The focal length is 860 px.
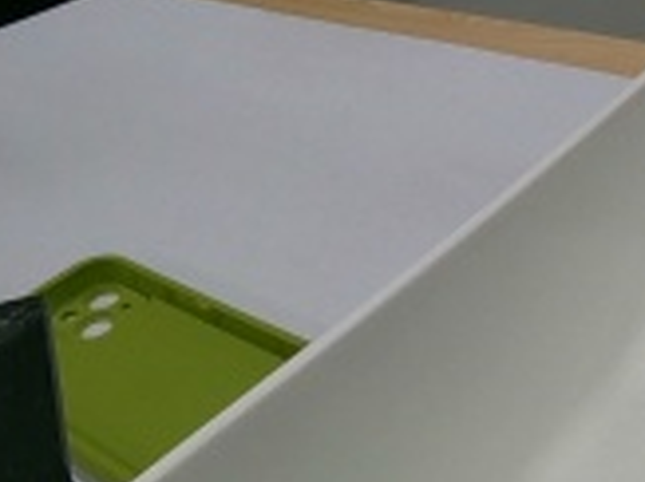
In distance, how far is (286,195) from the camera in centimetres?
40.0

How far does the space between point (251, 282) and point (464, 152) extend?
130 millimetres

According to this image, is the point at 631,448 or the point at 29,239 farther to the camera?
the point at 29,239

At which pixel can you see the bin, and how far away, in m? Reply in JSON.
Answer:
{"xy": [595, 448], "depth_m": 0.241}

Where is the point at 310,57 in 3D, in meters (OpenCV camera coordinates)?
(-0.006, -0.115, 0.545)

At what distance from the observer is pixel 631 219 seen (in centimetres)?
24.5

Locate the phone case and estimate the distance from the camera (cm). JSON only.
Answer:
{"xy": [144, 361], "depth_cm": 31.0}

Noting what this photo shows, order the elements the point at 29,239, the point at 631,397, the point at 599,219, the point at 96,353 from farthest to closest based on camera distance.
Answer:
the point at 29,239, the point at 96,353, the point at 631,397, the point at 599,219

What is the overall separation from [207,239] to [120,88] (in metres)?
0.207

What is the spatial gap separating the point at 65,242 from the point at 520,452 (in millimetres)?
245

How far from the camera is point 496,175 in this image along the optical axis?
0.385 metres

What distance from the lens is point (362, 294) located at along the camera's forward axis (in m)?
0.325

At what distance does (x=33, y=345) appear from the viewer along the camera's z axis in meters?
0.087

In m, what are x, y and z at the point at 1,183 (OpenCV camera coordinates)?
(-0.163, -0.029, 0.459)

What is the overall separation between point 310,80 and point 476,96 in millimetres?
105

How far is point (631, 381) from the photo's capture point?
0.261m

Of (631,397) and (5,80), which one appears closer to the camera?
(631,397)

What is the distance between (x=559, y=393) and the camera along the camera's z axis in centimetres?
23.9

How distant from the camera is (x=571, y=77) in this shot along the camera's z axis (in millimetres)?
462
